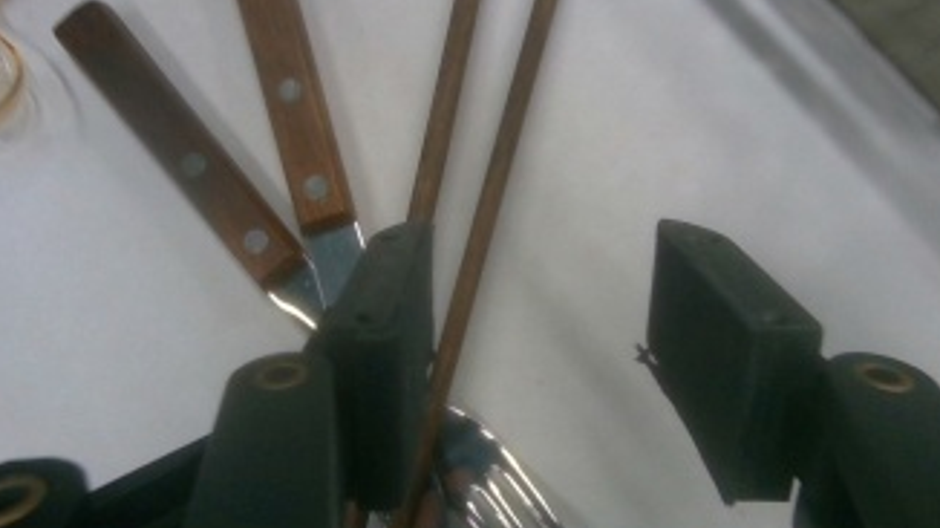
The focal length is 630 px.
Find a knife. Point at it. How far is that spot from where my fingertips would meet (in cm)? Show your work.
Where the fingertips would meet: at (535, 262), depth ≈ 11.2 cm
Knife: at (93, 36), depth ≈ 16.8 cm
Ahead = object depth - fingertip depth = 16.8 - 11.2 = 5.6 cm
Right of the fingertips ≈ -11.5 cm
Down from the fingertips ≈ -5.8 cm
Total distance = √(ahead² + right² + down²) = √(5.6² + (-11.5)² + (-5.8)²) = 14.0 cm
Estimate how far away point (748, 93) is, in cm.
16.0
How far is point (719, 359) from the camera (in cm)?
7.9
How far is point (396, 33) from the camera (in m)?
0.172
